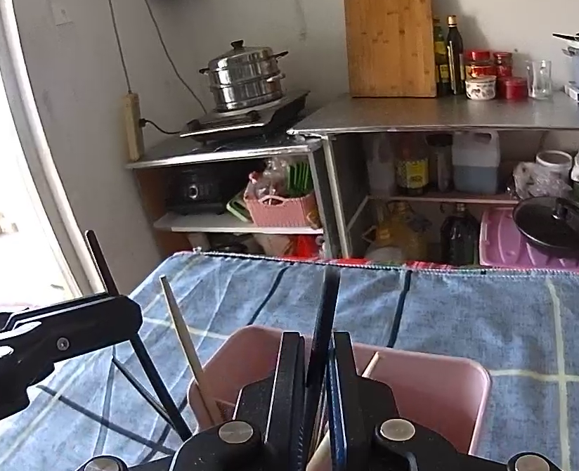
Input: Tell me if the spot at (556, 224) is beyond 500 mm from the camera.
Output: Yes.
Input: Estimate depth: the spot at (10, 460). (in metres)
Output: The spot at (10, 460) sits about 0.333 m away.
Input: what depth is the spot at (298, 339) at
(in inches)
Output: Roughly 4.4 in.
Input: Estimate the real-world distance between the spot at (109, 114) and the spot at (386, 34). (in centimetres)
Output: 97.1 cm or so.
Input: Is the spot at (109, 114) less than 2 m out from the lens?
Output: Yes.
